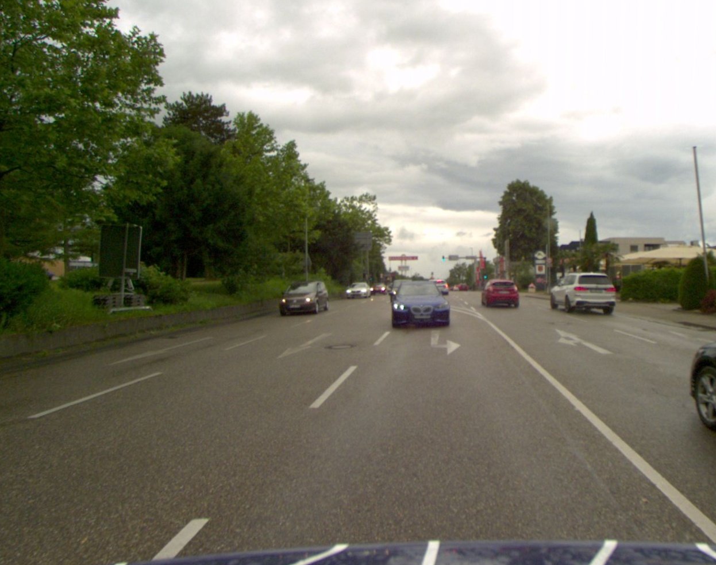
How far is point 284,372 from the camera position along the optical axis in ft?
32.9

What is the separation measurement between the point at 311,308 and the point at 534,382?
1781 cm

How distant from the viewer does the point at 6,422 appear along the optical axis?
7.45 metres

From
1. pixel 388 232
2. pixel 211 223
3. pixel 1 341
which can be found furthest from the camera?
pixel 388 232

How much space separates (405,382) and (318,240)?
125 feet

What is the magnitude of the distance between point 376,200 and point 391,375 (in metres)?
65.5

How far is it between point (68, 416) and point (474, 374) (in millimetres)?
5924

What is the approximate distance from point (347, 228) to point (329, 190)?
9.98m

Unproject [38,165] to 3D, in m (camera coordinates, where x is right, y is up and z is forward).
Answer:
(-8.30, 3.14, 15.43)

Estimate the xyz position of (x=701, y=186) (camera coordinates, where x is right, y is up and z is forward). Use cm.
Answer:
(1450, 404, 1999)

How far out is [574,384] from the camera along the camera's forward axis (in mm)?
7682

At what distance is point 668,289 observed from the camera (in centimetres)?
2744

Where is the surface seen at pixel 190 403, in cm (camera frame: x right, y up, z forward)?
(-229, -172, 793)

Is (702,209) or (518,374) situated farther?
(702,209)

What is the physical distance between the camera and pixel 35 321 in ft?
42.3

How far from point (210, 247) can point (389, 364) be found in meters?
16.3

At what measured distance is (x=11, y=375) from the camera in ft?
37.7

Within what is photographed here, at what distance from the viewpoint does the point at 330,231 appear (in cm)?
5214

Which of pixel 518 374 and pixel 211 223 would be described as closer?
pixel 518 374

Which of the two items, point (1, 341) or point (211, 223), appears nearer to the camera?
point (1, 341)

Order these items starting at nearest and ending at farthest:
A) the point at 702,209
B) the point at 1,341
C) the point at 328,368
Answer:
the point at 328,368 < the point at 1,341 < the point at 702,209

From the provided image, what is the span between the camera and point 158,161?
15.4 metres

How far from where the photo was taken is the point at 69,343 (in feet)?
45.3
